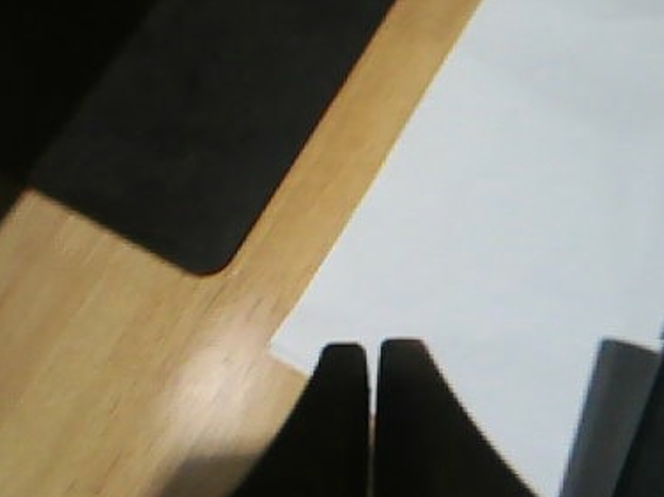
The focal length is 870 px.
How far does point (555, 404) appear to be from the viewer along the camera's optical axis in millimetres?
268

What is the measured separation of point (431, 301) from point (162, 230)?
9.5cm

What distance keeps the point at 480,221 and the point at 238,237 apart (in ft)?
0.267

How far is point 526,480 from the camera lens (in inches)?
10.33

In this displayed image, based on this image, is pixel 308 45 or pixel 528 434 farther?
pixel 308 45

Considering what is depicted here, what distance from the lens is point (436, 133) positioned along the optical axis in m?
0.302

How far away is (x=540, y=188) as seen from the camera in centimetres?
29.1

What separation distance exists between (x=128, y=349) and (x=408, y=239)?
0.097 m

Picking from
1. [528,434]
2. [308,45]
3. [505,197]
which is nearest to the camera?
[528,434]

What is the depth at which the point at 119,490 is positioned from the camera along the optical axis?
0.895ft

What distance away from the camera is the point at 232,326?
28.7cm

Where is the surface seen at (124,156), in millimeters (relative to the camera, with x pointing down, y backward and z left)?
(-33, -314, 74)

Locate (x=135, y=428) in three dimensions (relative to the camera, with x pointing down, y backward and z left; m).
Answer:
(0.055, -0.279, 0.061)

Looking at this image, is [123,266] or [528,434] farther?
[123,266]

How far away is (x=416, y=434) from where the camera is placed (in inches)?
3.63

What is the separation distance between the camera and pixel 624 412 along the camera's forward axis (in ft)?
0.868

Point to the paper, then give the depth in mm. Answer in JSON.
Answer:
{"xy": [656, 225], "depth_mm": 283}

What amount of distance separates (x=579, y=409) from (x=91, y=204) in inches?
6.95
